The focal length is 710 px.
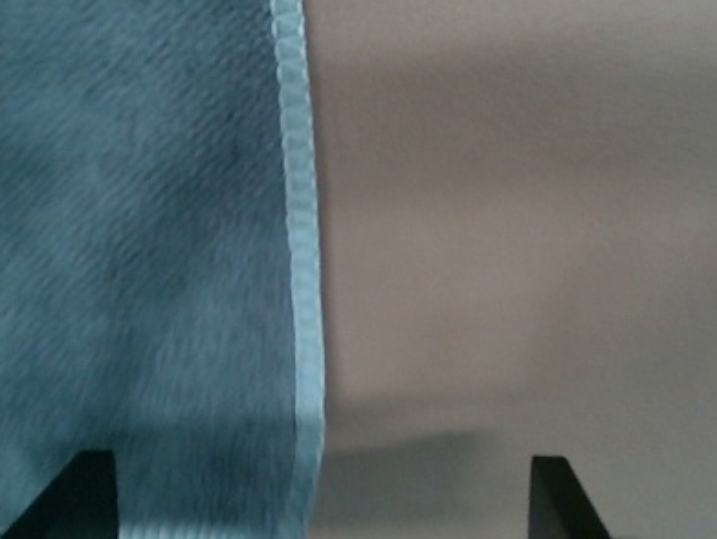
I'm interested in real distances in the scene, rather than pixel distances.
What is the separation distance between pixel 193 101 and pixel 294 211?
29 millimetres

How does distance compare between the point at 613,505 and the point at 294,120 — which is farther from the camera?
the point at 613,505

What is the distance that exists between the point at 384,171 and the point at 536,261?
3.8cm

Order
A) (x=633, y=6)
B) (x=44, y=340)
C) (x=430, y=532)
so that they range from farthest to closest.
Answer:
1. (x=430, y=532)
2. (x=44, y=340)
3. (x=633, y=6)

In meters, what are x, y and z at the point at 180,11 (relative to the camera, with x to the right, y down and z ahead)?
(-0.033, -0.048, 0.128)

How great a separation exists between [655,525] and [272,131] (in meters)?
0.131

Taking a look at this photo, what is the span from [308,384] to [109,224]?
5.4 cm

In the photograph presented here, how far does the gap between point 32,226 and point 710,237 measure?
14.0 centimetres

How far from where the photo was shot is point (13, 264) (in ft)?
0.478

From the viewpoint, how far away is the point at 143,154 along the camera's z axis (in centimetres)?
13.8

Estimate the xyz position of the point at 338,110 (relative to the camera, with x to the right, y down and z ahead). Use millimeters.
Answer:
(-4, -31, 136)

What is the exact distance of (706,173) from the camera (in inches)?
5.61

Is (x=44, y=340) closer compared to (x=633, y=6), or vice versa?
(x=633, y=6)

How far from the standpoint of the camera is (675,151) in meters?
0.141

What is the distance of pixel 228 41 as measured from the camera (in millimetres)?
130

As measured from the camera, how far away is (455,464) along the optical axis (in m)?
0.166

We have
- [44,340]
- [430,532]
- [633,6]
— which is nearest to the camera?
[633,6]

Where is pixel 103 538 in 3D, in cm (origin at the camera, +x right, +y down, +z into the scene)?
(-5.2, 5.4, 14.9)

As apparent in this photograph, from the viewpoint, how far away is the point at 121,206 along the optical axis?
0.142 meters

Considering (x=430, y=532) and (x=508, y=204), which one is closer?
(x=508, y=204)

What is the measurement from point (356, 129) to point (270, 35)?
0.079ft

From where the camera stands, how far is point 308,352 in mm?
154

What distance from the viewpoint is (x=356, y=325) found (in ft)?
0.501
